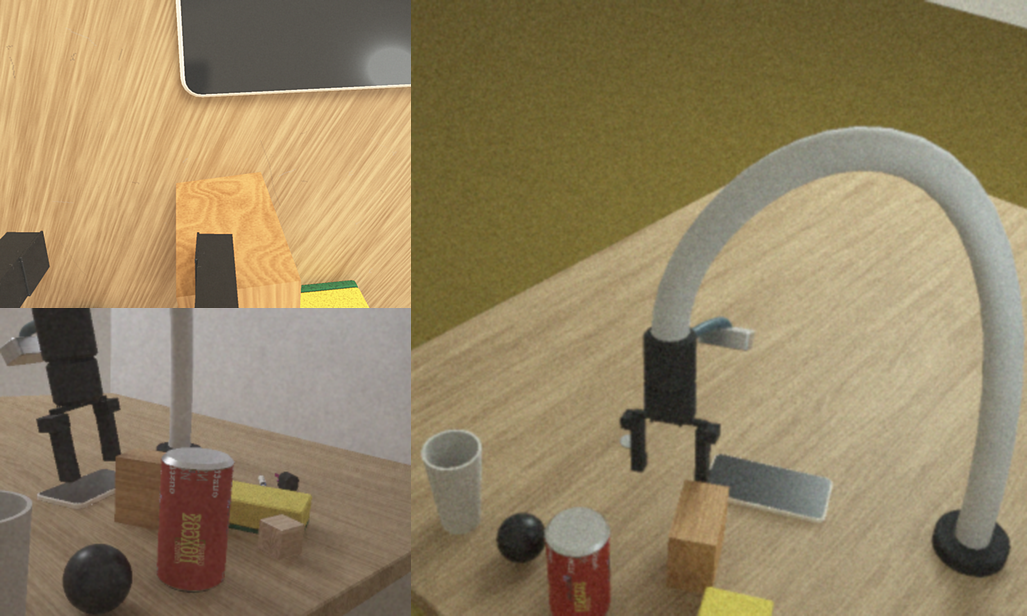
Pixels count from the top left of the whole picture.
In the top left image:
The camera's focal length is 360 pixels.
The camera is separated from the phone located at <292, 45> by 18 cm.
Of the spot at <254, 82> and the spot at <252, 177>, nearest the camera position is the spot at <254, 82>.
The real-world distance between the block located at <252, 240> and the phone located at <292, 45> is approximately 10 cm.
Between the spot at <298, 77> and the spot at <312, 161>, the greater distance from the camera belongs to the spot at <312, 161>.
